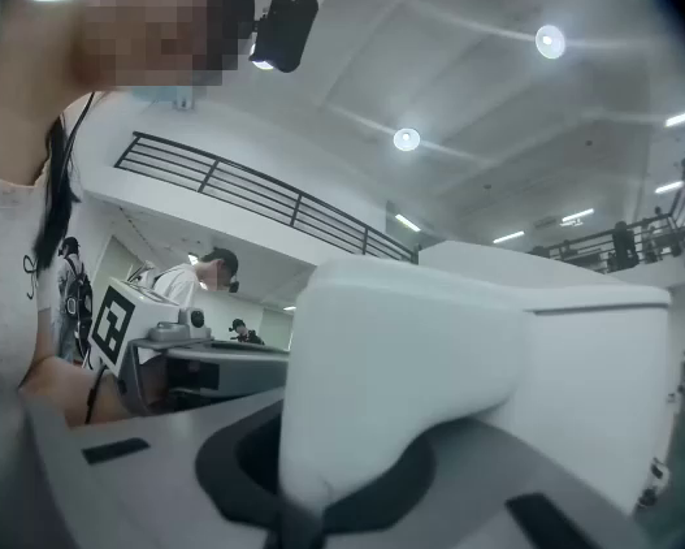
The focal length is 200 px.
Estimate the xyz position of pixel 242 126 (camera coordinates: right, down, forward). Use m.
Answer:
(-1.585, -2.447, 2.597)

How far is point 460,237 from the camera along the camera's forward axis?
539.7cm

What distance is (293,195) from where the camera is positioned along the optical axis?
294.9 centimetres

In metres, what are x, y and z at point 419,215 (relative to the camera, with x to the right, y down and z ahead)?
(1.856, -1.444, 4.562)

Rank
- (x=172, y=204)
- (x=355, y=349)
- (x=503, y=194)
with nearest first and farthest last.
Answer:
(x=355, y=349) < (x=172, y=204) < (x=503, y=194)

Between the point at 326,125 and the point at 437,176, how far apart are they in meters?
2.680

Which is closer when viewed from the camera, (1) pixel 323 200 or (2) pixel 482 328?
(2) pixel 482 328

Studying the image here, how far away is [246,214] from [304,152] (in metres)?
1.625

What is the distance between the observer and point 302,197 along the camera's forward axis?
118.28 inches

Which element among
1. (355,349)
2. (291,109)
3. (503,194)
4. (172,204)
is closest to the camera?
(355,349)

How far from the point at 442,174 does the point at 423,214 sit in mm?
1027

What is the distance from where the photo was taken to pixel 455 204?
4747mm

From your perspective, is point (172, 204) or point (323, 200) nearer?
point (172, 204)

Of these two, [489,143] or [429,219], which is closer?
[489,143]

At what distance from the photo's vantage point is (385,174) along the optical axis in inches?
157.47

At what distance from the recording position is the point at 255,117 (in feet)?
8.998

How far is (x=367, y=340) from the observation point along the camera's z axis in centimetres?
5.6

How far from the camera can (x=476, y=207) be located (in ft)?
15.102

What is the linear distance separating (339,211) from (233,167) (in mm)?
1808

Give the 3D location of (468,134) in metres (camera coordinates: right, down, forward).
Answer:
(2.446, -2.730, 3.065)

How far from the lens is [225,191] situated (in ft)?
7.760

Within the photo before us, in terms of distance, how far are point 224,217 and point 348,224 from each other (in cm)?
200.1

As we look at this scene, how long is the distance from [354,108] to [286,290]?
3916 millimetres
